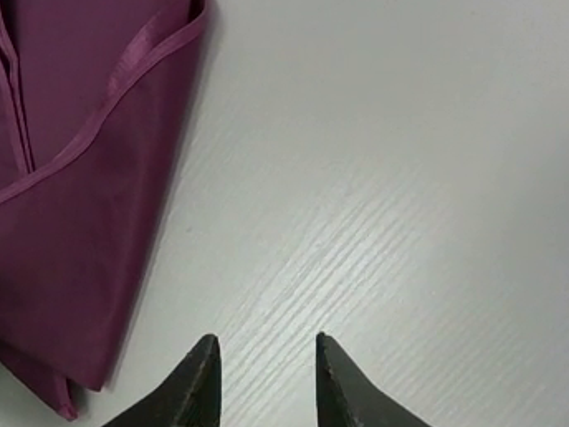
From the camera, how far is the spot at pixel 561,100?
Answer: 10.5 inches
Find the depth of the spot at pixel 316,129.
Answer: 12.5 inches
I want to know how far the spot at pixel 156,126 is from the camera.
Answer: 14.0 inches
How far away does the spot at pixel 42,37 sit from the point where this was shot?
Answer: 16.4 inches
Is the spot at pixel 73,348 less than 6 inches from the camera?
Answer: no
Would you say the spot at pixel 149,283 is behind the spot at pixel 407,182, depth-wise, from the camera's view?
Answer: yes
